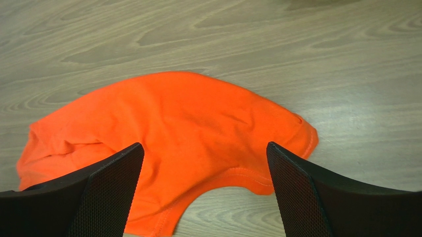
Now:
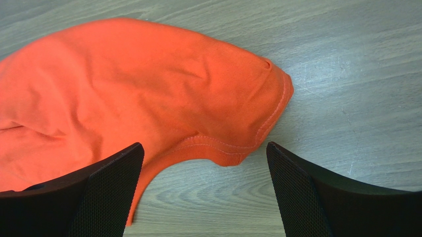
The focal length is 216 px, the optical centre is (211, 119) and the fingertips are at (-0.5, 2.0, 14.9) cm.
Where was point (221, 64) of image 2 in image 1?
[264, 115]
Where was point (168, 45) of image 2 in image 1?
[223, 96]
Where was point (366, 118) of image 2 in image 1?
[377, 170]
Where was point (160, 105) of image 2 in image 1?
[214, 140]
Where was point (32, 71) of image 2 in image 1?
[115, 103]
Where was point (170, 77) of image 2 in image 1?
[224, 121]
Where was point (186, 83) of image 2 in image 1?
[236, 126]
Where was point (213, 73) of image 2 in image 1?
[257, 121]
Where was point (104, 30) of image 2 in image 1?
[175, 79]
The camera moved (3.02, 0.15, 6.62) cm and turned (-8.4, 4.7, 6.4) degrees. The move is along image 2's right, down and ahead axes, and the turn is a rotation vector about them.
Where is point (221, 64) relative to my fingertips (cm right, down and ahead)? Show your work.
Same point in image 1: (264, 115)
Lens distortion: small
Corrected for the turn = (264, 115) rotated by (8.4, -4.7, -6.4) degrees = (244, 78)
Parallax in x = 244 - 221 = 23 px
Pixels from centre = 244 - 211 = 33 px
Depth = (focal length · move right - pixels from centre · move ahead) / parallax = (216 · 3.02 - 33 · 6.62) / 23 = (652.32 - 218.46) / 23 = 433.86 / 23 = 18.9 cm
Right of the camera = (x - centre x) · depth / focal length = (221 - 211) · 18.9 / 216 = 0.9 cm
Down from the camera = (y - centre y) · depth / focal length = (64 - 119) · 18.9 / 216 = -4.8 cm
From the fingertips = (right, down, depth) - fingertips = (0.9, -4.8, 18.9) - (-0.5, 2.0, 14.9) = (1.4, -6.8, 4.0) cm
Between the fingers? no
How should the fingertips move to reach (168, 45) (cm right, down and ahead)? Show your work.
Same point in image 1: (223, 96)
Lens distortion: small
Corrected for the turn = (223, 96) rotated by (8.4, -4.7, -6.4) degrees = (201, 63)
Parallax in x = 201 - 168 = 33 px
Pixels from centre = 201 - 211 = -10 px
Depth = (focal length · move right - pixels from centre · move ahead) / parallax = (216 · 3.02 - (-10) · 6.62) / 33 = (652.32 - (-66.2)) / 33 = 718.52 / 33 = 21.8 cm
Right of the camera = (x - centre x) · depth / focal length = (168 - 211) · 21.8 / 216 = -4.3 cm
Down from the camera = (y - centre y) · depth / focal length = (45 - 119) · 21.8 / 216 = -7.5 cm
From the fingertips = (right, down, depth) - fingertips = (-4.3, -7.5, 21.8) - (-0.5, 2.0, 14.9) = (-3.8, -9.5, 6.9) cm
Between the fingers? no
